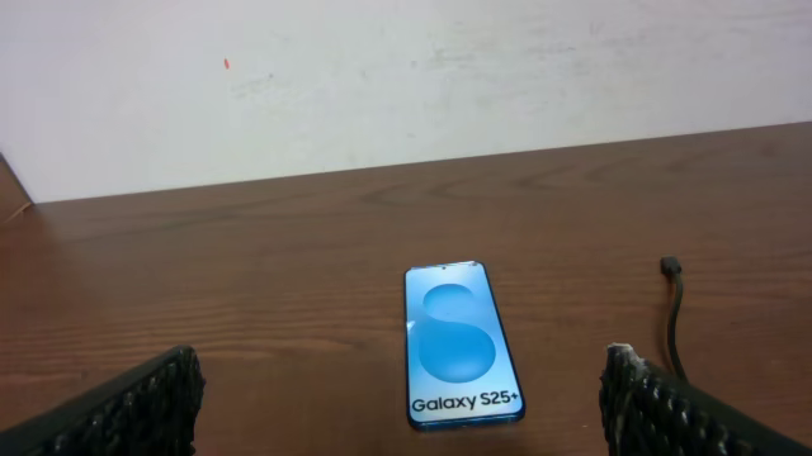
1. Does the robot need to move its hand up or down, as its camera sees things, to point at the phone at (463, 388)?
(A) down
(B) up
A
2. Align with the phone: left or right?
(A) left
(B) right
B
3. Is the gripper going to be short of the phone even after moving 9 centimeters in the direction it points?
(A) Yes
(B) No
A
